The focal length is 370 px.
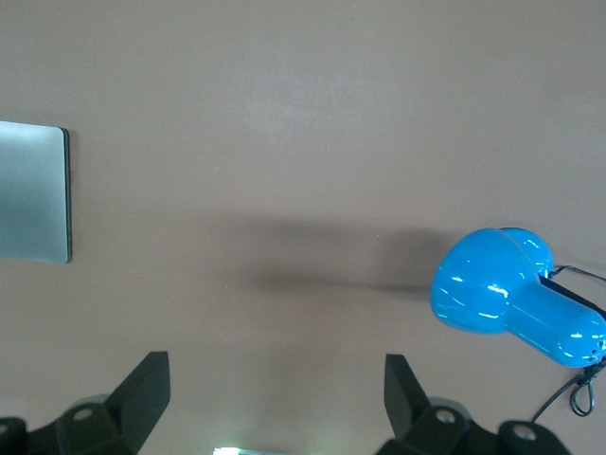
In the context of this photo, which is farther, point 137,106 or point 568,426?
point 568,426

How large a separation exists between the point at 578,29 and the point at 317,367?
24.97 inches

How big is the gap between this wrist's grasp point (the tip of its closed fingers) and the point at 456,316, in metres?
0.246

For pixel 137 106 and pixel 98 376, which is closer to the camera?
pixel 137 106

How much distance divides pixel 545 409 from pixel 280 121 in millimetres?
658

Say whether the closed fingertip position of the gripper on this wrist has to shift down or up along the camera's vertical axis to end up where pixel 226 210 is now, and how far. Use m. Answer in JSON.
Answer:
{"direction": "up", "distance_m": 0.088}

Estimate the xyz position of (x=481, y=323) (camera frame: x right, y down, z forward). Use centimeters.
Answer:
(16.5, 8.8, 34.1)

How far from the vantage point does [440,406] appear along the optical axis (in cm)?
11.0

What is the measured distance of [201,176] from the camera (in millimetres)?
555

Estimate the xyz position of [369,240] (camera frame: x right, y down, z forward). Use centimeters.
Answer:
(10.0, 1.8, 57.2)

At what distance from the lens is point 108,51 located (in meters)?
0.521

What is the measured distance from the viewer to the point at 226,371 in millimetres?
625

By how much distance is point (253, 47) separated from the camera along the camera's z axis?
1.694ft

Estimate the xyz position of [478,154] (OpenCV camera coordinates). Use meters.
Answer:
(0.258, -0.111, 0.542)

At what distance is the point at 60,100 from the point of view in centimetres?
53.5

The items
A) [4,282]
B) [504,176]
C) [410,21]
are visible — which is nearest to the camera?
[410,21]

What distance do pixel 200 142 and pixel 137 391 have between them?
1.552 ft

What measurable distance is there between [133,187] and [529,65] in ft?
1.992

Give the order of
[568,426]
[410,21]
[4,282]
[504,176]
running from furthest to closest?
1. [568,426]
2. [4,282]
3. [504,176]
4. [410,21]

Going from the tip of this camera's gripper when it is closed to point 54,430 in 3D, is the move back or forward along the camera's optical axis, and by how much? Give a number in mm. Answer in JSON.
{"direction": "back", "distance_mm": 62}

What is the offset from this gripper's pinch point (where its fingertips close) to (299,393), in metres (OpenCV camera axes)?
(0.001, 0.226, 0.469)

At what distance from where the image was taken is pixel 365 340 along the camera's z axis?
1.997ft

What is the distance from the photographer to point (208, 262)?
0.584 meters

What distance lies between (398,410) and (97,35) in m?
0.612

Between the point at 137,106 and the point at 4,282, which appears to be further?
the point at 4,282

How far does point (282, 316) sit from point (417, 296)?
221 mm

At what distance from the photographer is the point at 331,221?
0.567m
